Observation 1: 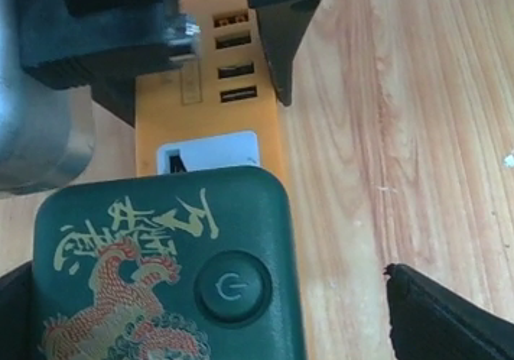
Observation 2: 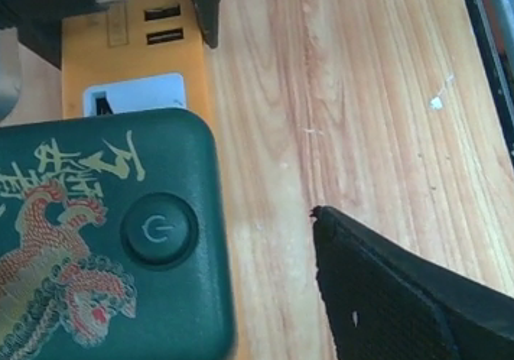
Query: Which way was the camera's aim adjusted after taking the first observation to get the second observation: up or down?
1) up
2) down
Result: 2
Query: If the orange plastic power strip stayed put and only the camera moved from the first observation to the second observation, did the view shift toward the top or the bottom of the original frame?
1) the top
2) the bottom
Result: 2
